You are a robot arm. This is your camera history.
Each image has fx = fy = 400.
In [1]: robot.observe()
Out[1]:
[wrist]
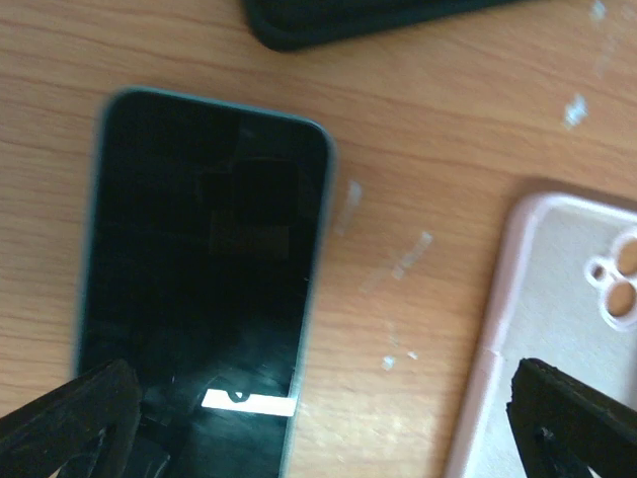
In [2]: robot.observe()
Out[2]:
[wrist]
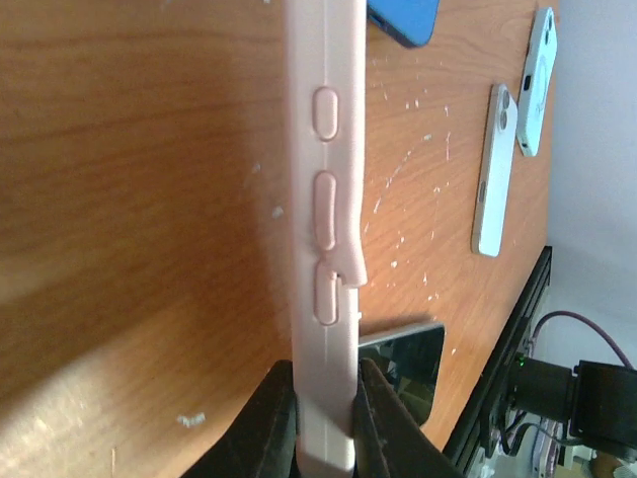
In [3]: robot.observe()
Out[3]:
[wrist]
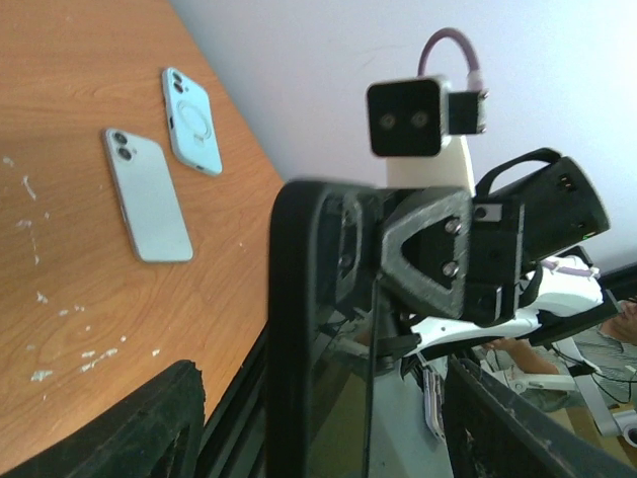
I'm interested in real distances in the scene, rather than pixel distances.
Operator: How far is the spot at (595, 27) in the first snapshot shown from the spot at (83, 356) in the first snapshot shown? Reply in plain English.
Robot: My estimate is 0.22 metres.
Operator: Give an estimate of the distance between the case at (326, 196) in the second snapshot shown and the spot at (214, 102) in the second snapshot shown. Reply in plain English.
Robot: Estimated: 0.07 metres.
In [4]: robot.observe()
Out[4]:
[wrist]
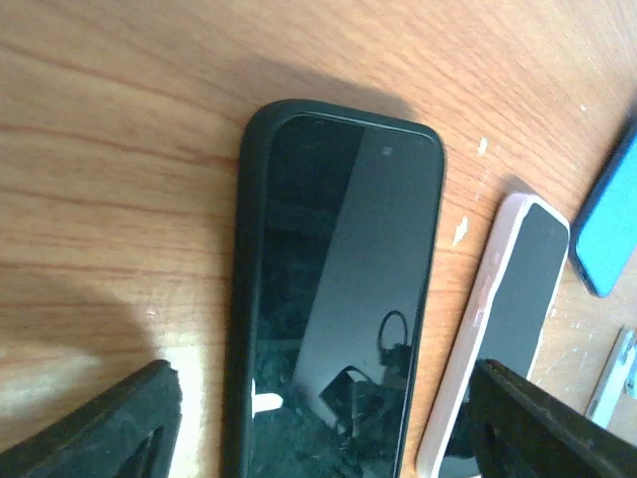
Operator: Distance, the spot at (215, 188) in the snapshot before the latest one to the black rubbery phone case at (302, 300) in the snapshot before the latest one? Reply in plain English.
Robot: It's about 0.46 metres.
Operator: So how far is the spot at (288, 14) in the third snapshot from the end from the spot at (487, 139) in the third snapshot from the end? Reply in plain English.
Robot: Looks like 0.31 metres.
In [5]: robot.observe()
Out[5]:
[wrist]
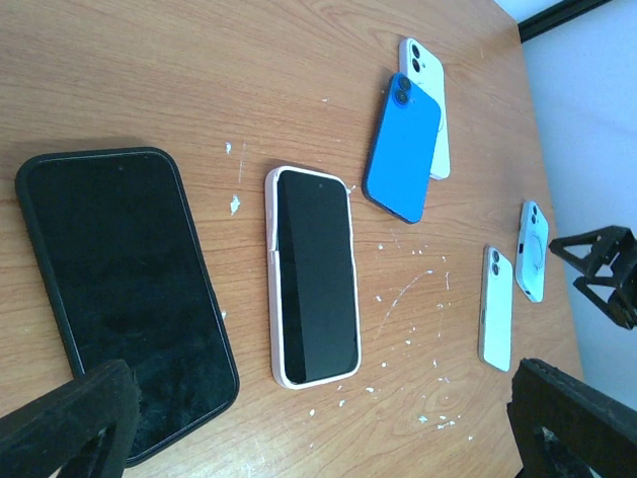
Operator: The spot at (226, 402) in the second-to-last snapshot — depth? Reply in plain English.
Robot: About 0.11 metres from the camera.
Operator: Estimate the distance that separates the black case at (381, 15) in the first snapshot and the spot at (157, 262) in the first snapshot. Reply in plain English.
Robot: Looks like 0.11 metres.
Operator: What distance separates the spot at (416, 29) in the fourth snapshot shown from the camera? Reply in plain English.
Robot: Somewhere near 0.13 metres.
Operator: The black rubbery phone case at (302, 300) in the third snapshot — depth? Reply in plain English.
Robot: Estimated at 0.09 metres.
